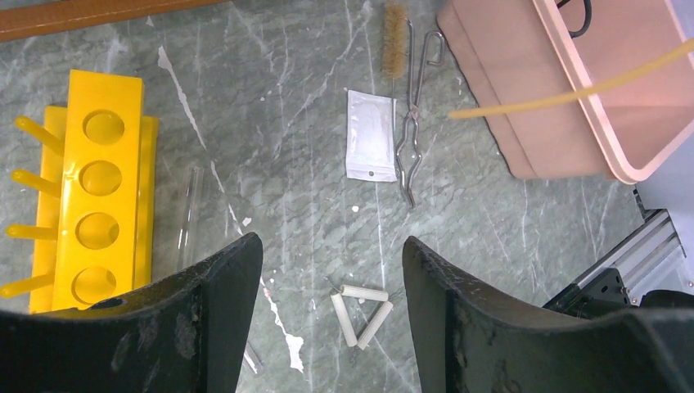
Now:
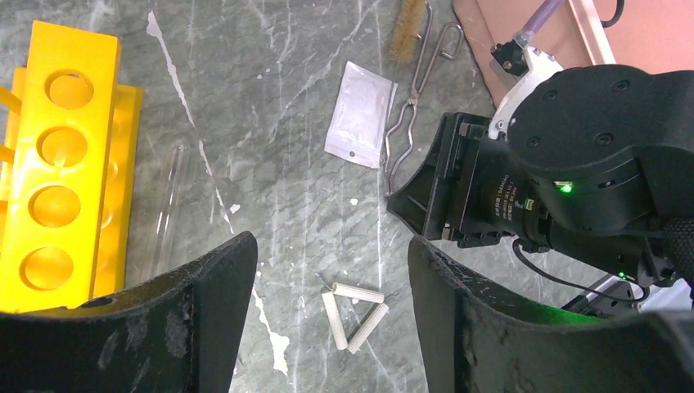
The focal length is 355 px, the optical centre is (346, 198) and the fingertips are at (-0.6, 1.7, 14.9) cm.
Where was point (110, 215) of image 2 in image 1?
[139, 235]
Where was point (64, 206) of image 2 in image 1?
[105, 230]
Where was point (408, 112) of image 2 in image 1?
[411, 126]
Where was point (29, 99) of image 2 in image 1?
[70, 138]
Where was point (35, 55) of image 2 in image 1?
[73, 100]
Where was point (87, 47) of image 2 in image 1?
[117, 89]
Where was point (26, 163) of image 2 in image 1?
[71, 194]
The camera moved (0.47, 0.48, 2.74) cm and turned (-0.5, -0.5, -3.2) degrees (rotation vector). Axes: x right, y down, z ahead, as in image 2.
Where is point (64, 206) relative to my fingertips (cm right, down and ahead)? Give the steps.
Same point in image 1: (105, 230)
Lens distortion: small
With the camera's turn undone = (105, 230) rotated by (0.5, 0.5, 3.2) degrees = (108, 213)
Disparity in x = 108 - 64 = 44 px
Pixels from centre = 108 - 346 = -238 px
Depth = (focal length · move right - pixels from centre · move ahead) / disparity = (355 · 0.47 - (-238) · 2.74) / 44 = (166.85 - (-652.12)) / 44 = 818.97 / 44 = 18.6 cm
Right of the camera ≈ -15.0 cm
Down from the camera ≈ 0.4 cm
From the fingertips = (right, down, depth) - fingertips = (-15.0, 0.4, 18.6) - (-0.6, 1.7, 14.9) = (-14.4, -1.3, 3.7) cm
Between the fingers? no
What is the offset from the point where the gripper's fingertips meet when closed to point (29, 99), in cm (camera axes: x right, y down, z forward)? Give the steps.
Same point in image 1: (70, 138)
Lens distortion: small
With the camera's turn undone = (70, 138) rotated by (0.5, 0.5, 3.2) degrees = (78, 120)
Disparity in x = 78 - 29 = 49 px
Pixels from centre = 78 - 346 = -268 px
Depth = (focal length · move right - pixels from centre · move ahead) / disparity = (355 · 0.47 - (-268) · 2.74) / 49 = (166.85 - (-734.32)) / 49 = 901.17 / 49 = 18.4 cm
Right of the camera ≈ -16.6 cm
Down from the camera ≈ -5.2 cm
From the fingertips = (right, down, depth) - fingertips = (-16.6, -5.2, 18.4) - (-0.6, 1.7, 14.9) = (-16.0, -6.9, 3.5) cm
Between the fingers? no
